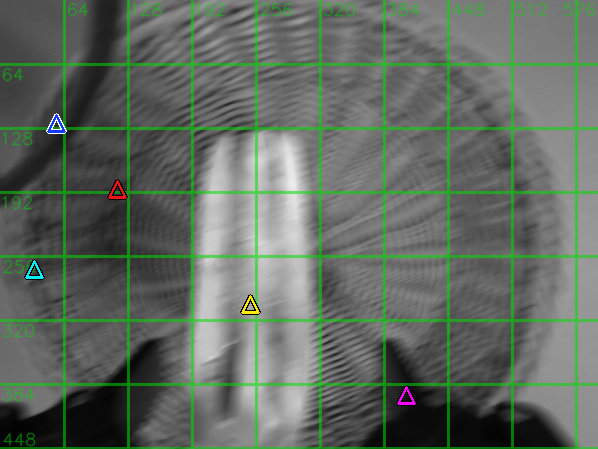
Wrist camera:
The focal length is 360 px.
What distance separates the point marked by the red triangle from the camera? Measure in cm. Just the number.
22.4
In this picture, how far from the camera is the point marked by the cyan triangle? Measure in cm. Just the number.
19.8
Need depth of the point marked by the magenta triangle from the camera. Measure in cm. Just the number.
11.2
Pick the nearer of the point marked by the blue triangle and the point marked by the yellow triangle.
point marked by the yellow triangle
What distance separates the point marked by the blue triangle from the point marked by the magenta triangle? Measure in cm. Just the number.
19.6
